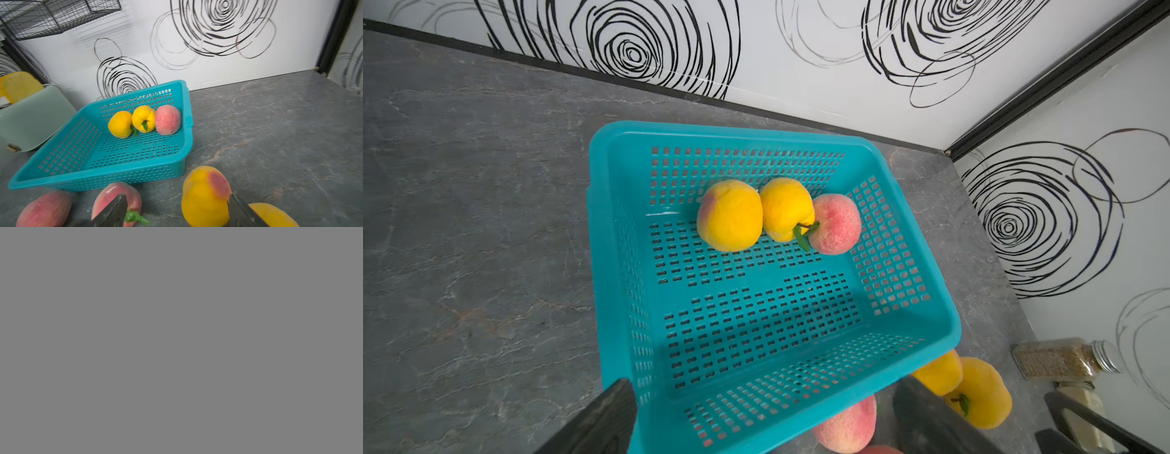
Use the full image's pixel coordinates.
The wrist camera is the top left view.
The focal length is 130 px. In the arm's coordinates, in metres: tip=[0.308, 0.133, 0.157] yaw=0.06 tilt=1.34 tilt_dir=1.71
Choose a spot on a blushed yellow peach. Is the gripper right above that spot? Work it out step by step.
Blushed yellow peach: pixel (204, 196)
Going straight down, the gripper lands at: (202, 220)
Offset right in the image ≈ 0.007 m
Offset up in the image ≈ 0.021 m
Image right, in the arm's axes = (cos(yaw), sin(yaw)) = (cos(0.06), sin(0.06)) = (0.998, 0.060)
Image up, in the arm's axes = (-sin(yaw), cos(yaw)) = (-0.060, 0.998)
Move = offset right × image right + offset up × image up = 0.007 × (0.998, 0.060) + 0.021 × (-0.060, 0.998) = (0.006, 0.021) m
Goal = tip + move = (0.308, 0.133) + (0.006, 0.021) = (0.314, 0.154) m
Length of the move = √(0.006² + 0.021²) = 0.022 m
Lined up (within 0.02 m)? 0.022 ≥ 0.02, so no
